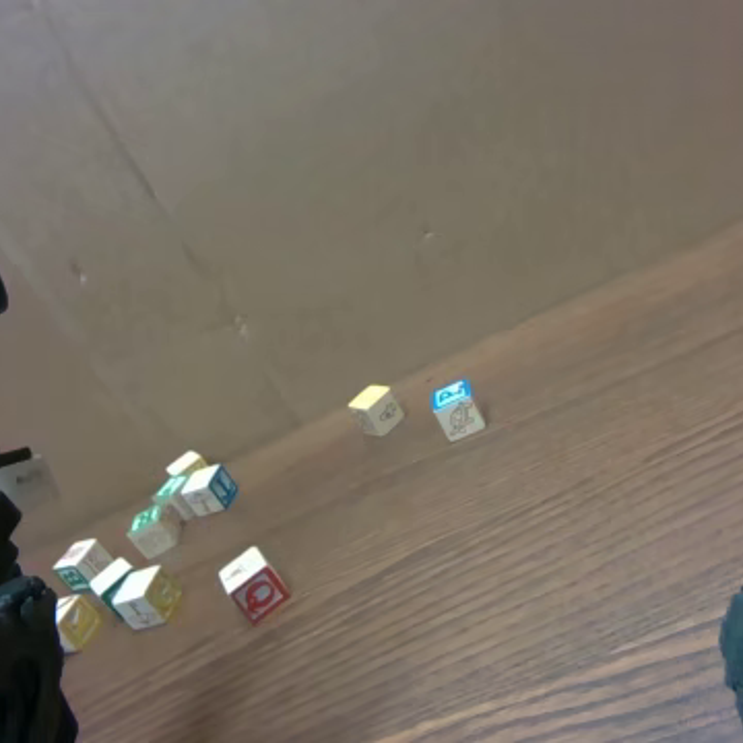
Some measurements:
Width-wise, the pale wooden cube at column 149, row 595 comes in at 0.042 meters.
